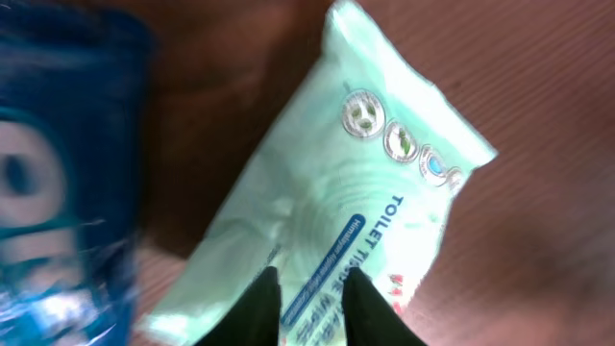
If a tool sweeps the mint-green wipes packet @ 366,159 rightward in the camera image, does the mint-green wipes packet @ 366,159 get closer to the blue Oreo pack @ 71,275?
no
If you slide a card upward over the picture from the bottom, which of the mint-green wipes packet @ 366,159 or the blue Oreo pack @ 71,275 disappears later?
the mint-green wipes packet
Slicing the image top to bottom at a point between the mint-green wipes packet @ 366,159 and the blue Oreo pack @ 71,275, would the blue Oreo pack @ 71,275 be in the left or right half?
left
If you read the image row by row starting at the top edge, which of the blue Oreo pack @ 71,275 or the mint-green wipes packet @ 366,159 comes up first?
the mint-green wipes packet
